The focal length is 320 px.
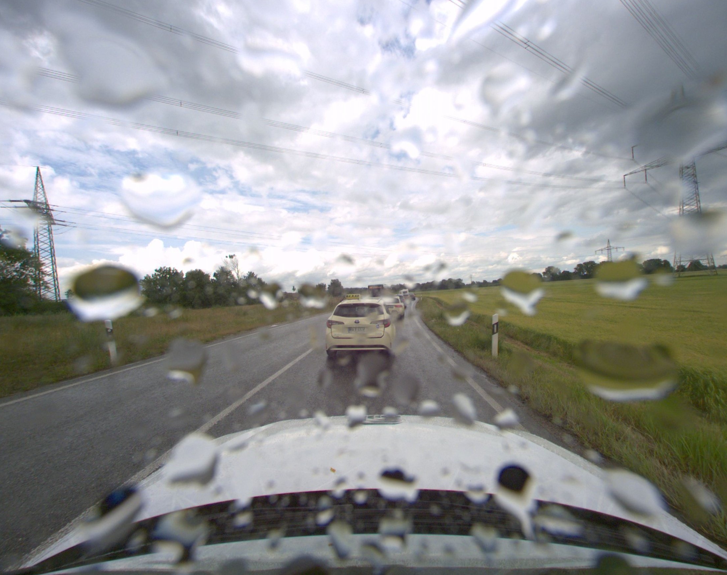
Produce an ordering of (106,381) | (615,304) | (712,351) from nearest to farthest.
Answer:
1. (106,381)
2. (712,351)
3. (615,304)

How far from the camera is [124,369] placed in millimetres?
7151

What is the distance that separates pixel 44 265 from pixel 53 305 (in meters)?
8.20

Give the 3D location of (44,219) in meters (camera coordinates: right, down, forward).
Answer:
(-54.90, -11.55, 56.69)

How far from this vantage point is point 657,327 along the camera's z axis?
1324 centimetres

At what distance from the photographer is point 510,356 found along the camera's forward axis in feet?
23.3

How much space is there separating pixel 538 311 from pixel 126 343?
85.3ft

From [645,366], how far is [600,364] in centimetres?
152

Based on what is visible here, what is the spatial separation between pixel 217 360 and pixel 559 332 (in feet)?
39.6

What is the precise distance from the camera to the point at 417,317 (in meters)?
20.8

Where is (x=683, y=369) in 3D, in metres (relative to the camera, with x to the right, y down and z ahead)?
(6.84, 1.74, 6.68)

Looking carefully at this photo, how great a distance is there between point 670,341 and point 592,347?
2.98m

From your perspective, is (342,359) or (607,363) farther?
(607,363)

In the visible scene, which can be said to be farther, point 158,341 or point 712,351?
point 158,341

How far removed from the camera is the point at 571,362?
382 inches

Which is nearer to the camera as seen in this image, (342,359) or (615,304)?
(342,359)

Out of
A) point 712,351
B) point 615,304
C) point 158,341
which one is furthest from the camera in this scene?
point 615,304

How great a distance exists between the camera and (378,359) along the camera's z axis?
7.54m

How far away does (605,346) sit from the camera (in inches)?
357

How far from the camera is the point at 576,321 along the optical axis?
1671 centimetres

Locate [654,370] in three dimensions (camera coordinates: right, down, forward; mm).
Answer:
(6819, 1914, 7349)

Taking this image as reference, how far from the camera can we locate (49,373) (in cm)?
720

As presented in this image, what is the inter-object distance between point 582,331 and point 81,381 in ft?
51.6
